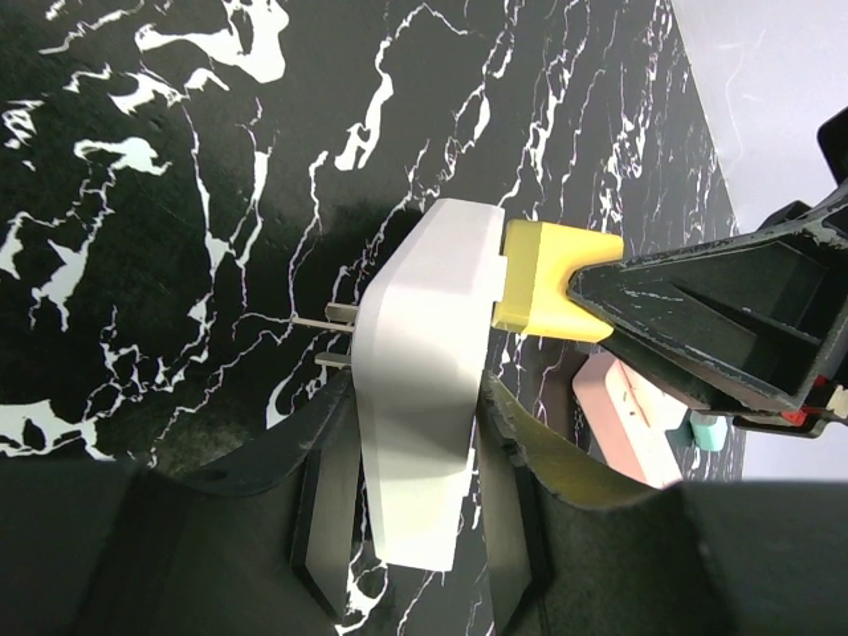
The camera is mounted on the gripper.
> If the only one of the yellow plug located at [546, 252] and the white rounded-triangle plastic socket block located at [419, 345] left unmoved is the one nearest the lens, is the yellow plug located at [546, 252] left unmoved?
no
> First claim: the white rounded-triangle plastic socket block located at [419, 345] is not nearer the camera than the yellow plug located at [546, 252]. Second claim: the yellow plug located at [546, 252] is not nearer the camera than the white rounded-triangle plastic socket block located at [419, 345]. Which is mistaken, the second claim or the first claim?
the first claim
